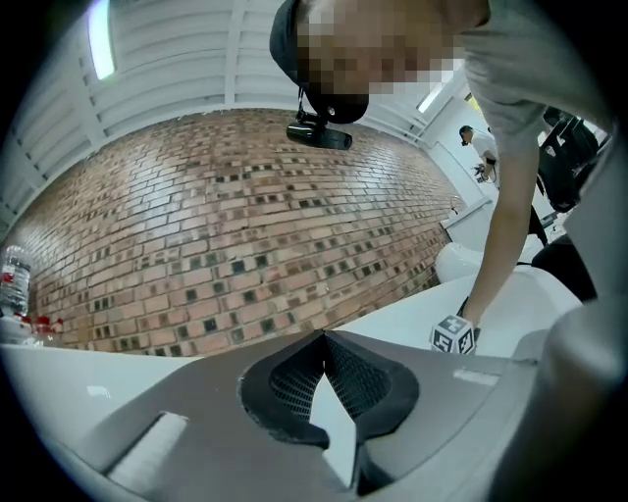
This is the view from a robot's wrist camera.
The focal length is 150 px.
Which is nearer to the camera, would you say: the surface at (453,231) or the surface at (291,297)? surface at (291,297)
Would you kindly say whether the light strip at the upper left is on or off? It is on
What distance separates the brick wall at (244,244) from the camera, in cm? Number only. 56.4
From the camera's point of view, is the surface at (208,320) more than 21 centimetres away? True or false? True
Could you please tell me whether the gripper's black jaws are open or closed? Partly open, with tips touching
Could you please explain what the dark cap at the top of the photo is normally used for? It is normally worn on the head to shade the face and eyes.
